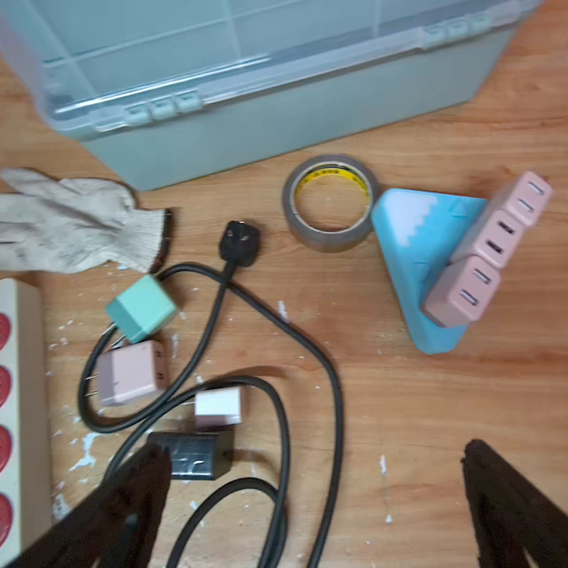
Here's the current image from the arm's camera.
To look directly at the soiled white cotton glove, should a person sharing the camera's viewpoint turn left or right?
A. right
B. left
B. left
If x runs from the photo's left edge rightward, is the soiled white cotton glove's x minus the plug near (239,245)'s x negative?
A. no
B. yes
B. yes
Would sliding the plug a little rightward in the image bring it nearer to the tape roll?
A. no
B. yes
B. yes
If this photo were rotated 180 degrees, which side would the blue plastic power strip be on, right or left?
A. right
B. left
B. left
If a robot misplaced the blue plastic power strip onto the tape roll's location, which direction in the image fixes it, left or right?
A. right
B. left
A. right
